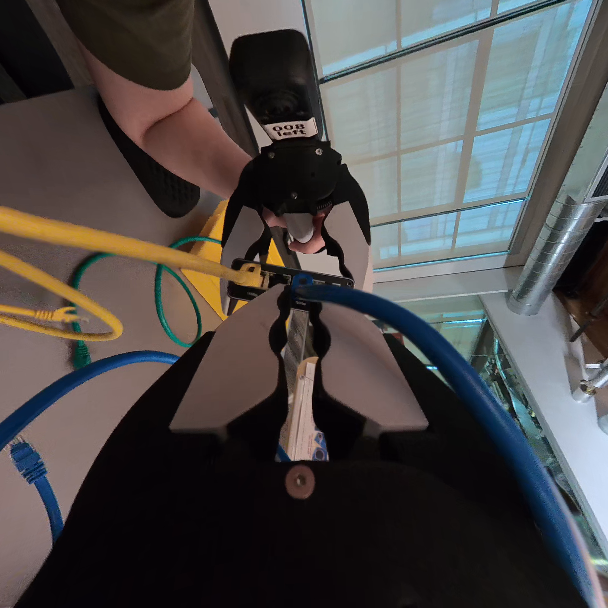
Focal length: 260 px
Can you see whether the spot at pixel (x=377, y=496) or the spot at pixel (x=49, y=190) is farther from the camera?

the spot at pixel (x=49, y=190)

What depth does the camera see the spot at pixel (x=440, y=407) at?

2.7 in

distance camera the spot at pixel (x=598, y=416)

87.7 in

Between the spot at pixel (x=598, y=416) and the spot at pixel (x=115, y=181), what's the distance?

141.3 in

I need to know which is nearer the camera, the spot at pixel (x=115, y=181) or the spot at pixel (x=387, y=211).

the spot at pixel (x=115, y=181)

Find the depth of the spot at pixel (x=567, y=485).

101.7 in

Length of the straight line joining the spot at pixel (x=49, y=190) and the spot at pixel (x=377, y=496)?

16.0 in

